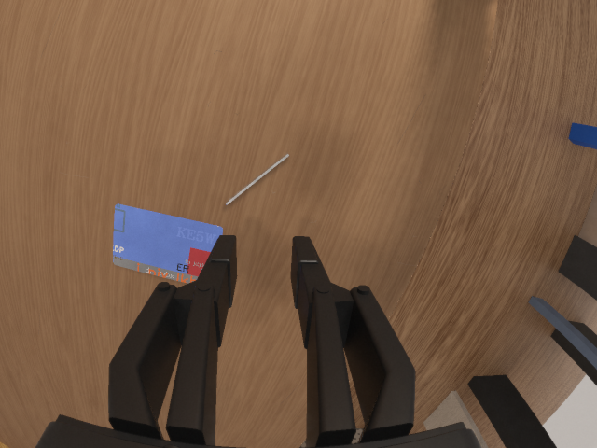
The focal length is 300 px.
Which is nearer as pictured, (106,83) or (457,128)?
(106,83)

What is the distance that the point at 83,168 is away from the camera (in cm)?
18.4

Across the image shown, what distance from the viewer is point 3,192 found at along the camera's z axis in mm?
176

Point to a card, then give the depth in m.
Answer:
(161, 243), 0.212 m

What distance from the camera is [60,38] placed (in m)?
0.146

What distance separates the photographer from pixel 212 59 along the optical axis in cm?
17.4

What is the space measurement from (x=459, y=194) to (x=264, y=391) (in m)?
1.161

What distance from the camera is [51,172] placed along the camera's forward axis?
0.180 meters

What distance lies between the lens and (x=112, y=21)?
0.151m

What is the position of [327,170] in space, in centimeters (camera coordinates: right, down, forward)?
(2.1, -3.7, 21.0)

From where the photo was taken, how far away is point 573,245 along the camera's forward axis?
1.357m

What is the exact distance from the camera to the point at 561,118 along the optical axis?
42.97 inches

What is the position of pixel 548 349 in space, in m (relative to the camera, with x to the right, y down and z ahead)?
(2.095, 1.002, 1.757)

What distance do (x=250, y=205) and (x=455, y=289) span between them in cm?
141.5

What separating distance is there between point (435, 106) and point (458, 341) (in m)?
1.677

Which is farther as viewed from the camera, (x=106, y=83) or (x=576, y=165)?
(x=576, y=165)

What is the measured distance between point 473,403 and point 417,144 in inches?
98.32
